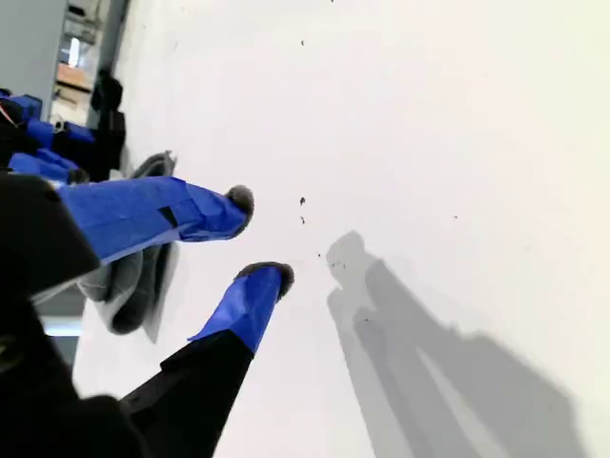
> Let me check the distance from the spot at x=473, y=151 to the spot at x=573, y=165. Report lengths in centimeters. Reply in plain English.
2.8 cm
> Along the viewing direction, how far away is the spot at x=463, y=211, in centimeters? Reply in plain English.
It's about 12.1 cm away.
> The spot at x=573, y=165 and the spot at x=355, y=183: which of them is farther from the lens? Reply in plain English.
It's the spot at x=355, y=183.
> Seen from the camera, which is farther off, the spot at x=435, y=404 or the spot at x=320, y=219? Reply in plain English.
The farther one is the spot at x=320, y=219.
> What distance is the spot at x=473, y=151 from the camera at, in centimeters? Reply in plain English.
Depth: 12.1 cm.
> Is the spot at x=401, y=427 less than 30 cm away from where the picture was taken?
yep
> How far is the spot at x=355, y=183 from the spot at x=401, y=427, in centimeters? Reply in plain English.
Close to 8.4 cm.
